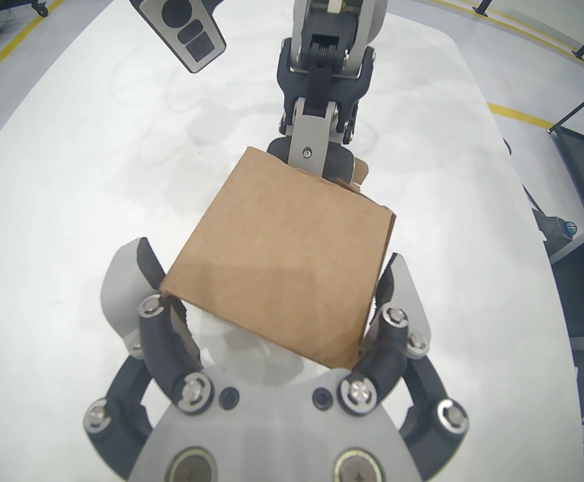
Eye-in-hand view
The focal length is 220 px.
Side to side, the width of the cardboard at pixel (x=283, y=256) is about 85 millimetres.
